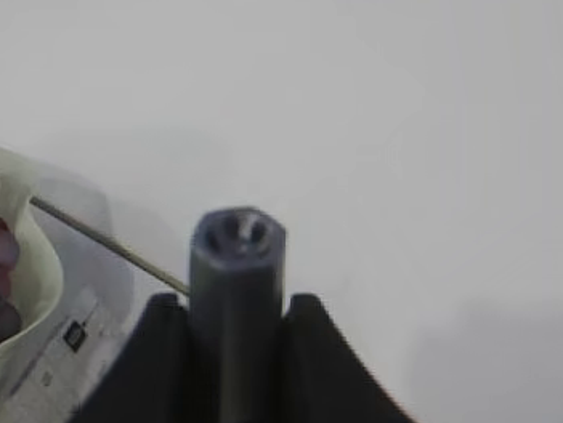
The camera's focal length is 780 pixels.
Query: From this vantage point, how far off is the grey glue stick near (x=238, y=263)?
Options: 41 centimeters | 20 centimeters | 5 centimeters | 10 centimeters
Result: 10 centimeters
Query: Is the pale green plate near (x=40, y=263) less than 52 centimeters away from where the picture was taken?
Options: Yes | No
Result: Yes
Query: Please tell me the depth of the surface at (x=422, y=396) as seen from the camera.
Options: 31 centimeters | 15 centimeters
Result: 31 centimeters
Query: Measure the straight-line distance from the pale green plate near (x=40, y=263) to the surface at (x=422, y=396).
Options: 9 centimeters | 16 centimeters
Result: 16 centimeters
